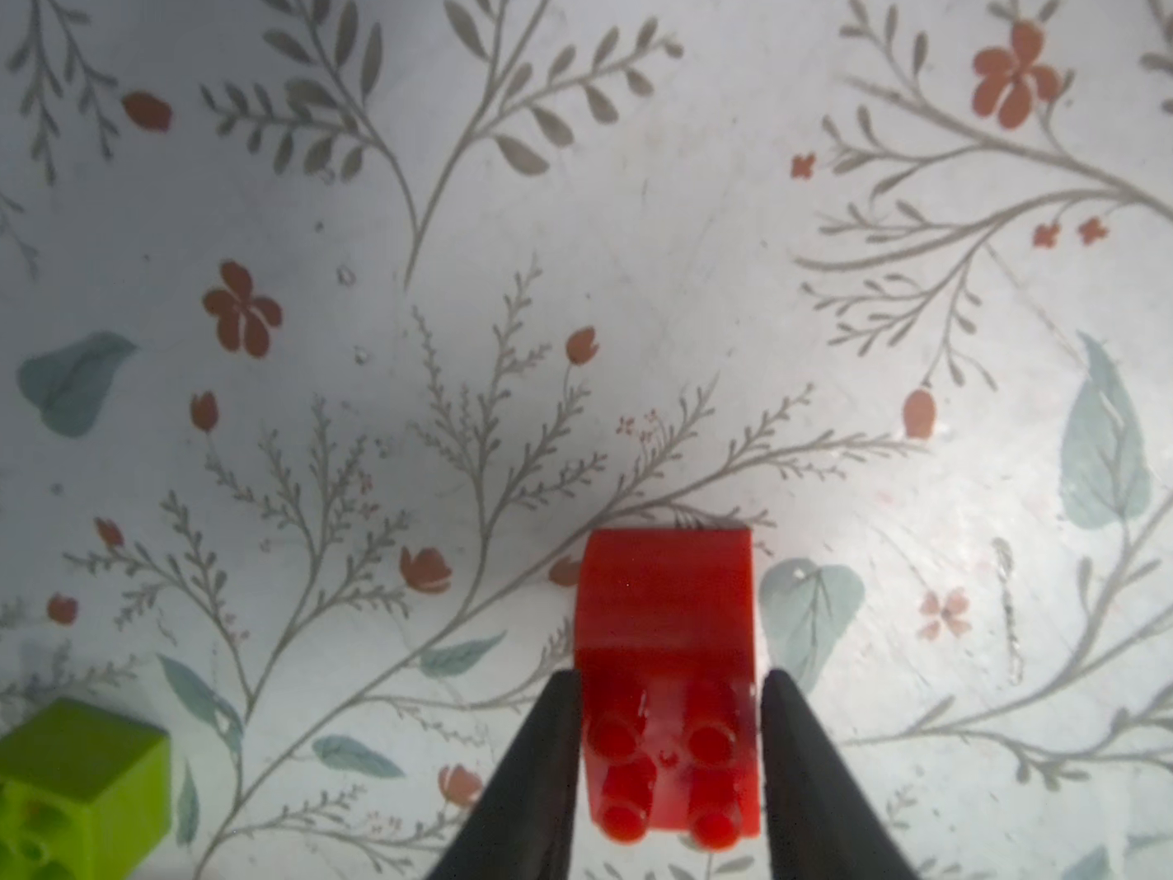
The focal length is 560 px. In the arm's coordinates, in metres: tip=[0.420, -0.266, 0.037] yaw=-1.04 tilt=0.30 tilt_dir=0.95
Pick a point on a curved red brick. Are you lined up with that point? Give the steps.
Curved red brick: pixel (663, 602)
Where the gripper would land: (665, 698)
Error right in the image ≈ 0.000 m
Error up in the image ≈ 0.015 m
Image right, in the arm's axes = (cos(yaw), sin(yaw)) = (cos(-1.04), sin(-1.04)) = (0.506, -0.862)
Image up, in the arm's axes = (-sin(yaw), cos(yaw)) = (0.862, 0.506)
Move = error right * image right + error up * image up = 0.000 * (0.506, -0.862) + 0.015 * (0.862, 0.506) = (0.013, 0.008) m
New position = tip + move = (0.420, -0.266) + (0.013, 0.008) = (0.433, -0.258) m
Length of the move = sqrt(0.013^2 + 0.008^2) = 0.015 m
Lined up (within 0.02 m)? 0.015 < 0.02, so yes
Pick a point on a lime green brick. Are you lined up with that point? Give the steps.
Lime green brick: pixel (59, 790)
Where the gripper would land: (665, 698)
Error right in the image ≈ -0.139 m
Error up in the image ≈ -0.040 m
Image right, in the arm's axes = (cos(yaw), sin(yaw)) = (cos(-1.04), sin(-1.04)) = (0.506, -0.862)
Image up, in the arm's axes = (-sin(yaw), cos(yaw)) = (0.862, 0.506)
Move = error right * image right + error up * image up = -0.139 * (0.506, -0.862) + (-0.040) * (0.862, 0.506) = (-0.105, 0.100) m
New position = tip + move = (0.420, -0.266) + (-0.105, 0.100) = (0.315, -0.166) m
Length of the move = sqrt((-0.105)^2 + 0.100^2) = 0.145 m
Lined up (within 0.02 m)? 0.145 >= 0.02, so no
